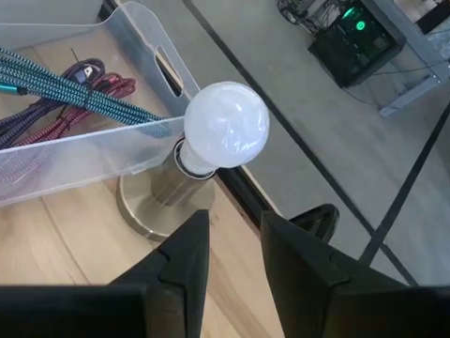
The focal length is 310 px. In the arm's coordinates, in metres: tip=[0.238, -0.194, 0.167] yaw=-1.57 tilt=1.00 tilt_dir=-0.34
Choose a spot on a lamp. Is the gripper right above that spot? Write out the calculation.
Lamp: at (223, 127)
Where the gripper would land: (117, 299)
Gap right in the image ~ 0.020 m
Gap up in the image ~ 0.083 m
Image right, in the arm's axes = (cos(yaw), sin(yaw)) = (cos(-1.57), sin(-1.57)) = (0.001, -1.000)
Image up, in the arm's axes = (-sin(yaw), cos(yaw)) = (1.000, 0.001)
Move = gap right * image right + gap up * image up = 0.020 * (0.001, -1.000) + 0.083 * (1.000, 0.001) = (0.083, -0.020) m
Goal = tip + move = (0.238, -0.194) + (0.083, -0.020) = (0.321, -0.214) m
Length of the move = sqrt(0.083**2 + (-0.020)**2) = 0.085 m
Lined up (within 0.02 m)? 0.085 >= 0.02, so no
